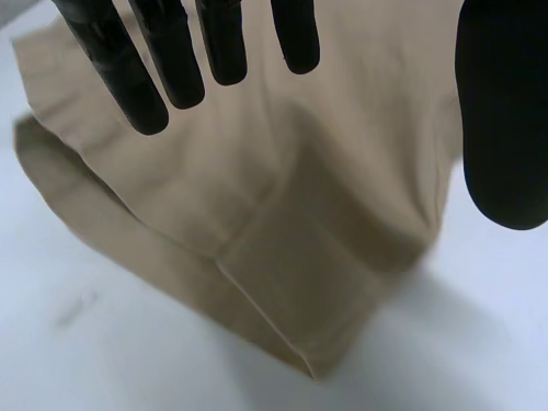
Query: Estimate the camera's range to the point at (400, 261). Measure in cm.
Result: 30.5
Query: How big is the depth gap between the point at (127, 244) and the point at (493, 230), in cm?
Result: 5.5
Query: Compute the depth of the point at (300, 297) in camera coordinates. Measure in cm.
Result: 30.3
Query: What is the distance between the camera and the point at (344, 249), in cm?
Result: 31.3
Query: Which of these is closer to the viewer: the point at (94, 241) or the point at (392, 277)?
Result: point at (392, 277)
